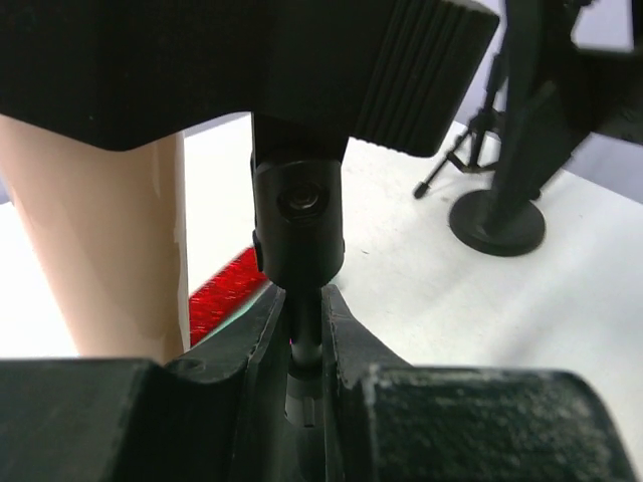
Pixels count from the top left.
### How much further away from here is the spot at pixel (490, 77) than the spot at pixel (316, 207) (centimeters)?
Approximately 35.3 centimetres.

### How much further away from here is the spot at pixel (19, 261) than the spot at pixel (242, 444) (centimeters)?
Approximately 40.2 centimetres.

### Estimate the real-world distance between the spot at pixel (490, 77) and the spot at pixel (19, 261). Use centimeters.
Approximately 59.1 centimetres.

